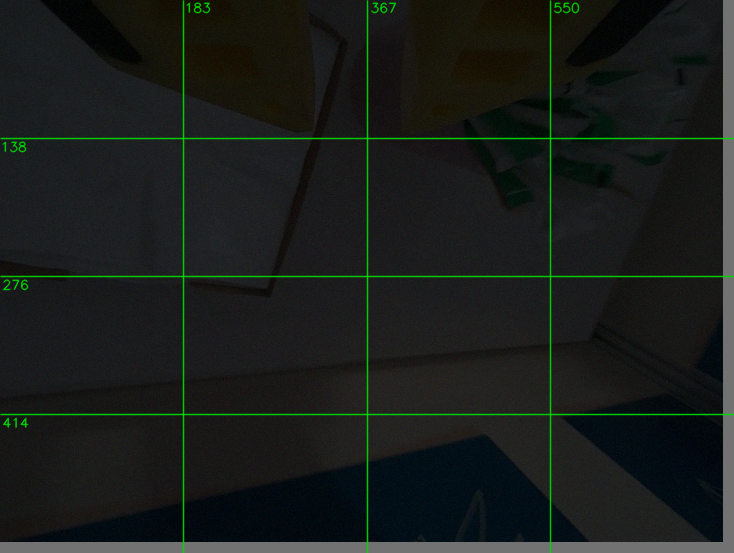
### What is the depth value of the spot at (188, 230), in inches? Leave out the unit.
13

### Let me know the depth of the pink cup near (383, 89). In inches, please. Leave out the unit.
13

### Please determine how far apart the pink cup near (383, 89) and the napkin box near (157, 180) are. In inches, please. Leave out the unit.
7

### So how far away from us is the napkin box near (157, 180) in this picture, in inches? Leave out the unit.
12

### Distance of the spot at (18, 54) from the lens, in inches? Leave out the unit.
10

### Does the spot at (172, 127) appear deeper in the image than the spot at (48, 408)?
nope

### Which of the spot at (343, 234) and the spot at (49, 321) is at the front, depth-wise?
spot at (49, 321)

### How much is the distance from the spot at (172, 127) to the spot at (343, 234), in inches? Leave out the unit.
8

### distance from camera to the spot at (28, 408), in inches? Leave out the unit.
15

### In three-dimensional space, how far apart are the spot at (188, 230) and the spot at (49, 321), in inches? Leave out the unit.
6

